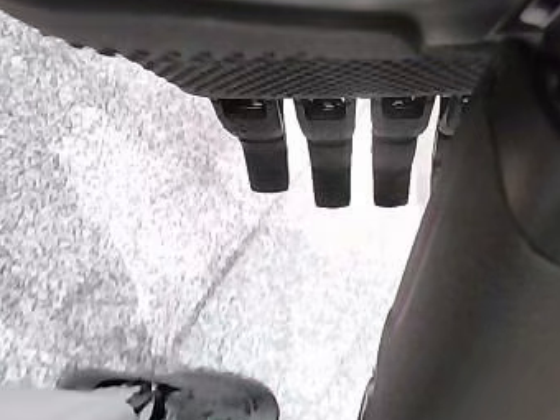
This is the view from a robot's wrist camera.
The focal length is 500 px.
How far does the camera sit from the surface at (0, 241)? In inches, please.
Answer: Approximately 19.1 in.
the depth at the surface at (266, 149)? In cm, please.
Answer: 15.9 cm or so.
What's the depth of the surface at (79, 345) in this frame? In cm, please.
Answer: 47.2 cm.
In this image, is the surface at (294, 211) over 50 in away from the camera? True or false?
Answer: false
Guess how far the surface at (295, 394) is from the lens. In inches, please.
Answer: About 19.3 in.
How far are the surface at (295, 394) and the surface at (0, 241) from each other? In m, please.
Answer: Just about 0.300 m.
